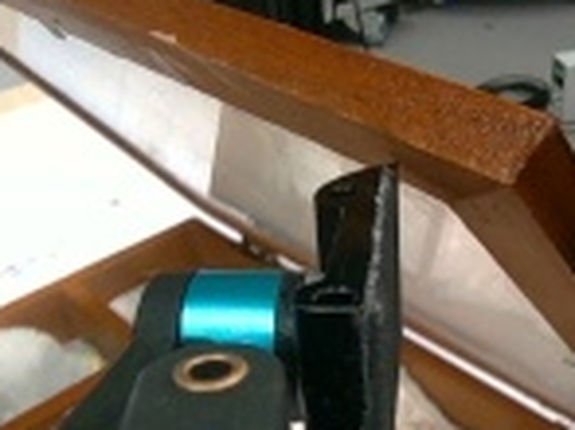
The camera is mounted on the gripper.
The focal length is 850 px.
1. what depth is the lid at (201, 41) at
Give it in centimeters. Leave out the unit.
16.4
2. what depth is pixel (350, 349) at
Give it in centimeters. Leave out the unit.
8.1
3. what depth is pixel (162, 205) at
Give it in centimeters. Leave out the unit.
51.1
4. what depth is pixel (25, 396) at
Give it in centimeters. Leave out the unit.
30.2
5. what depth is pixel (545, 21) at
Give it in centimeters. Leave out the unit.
269.2
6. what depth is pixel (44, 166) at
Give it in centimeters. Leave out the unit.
57.1
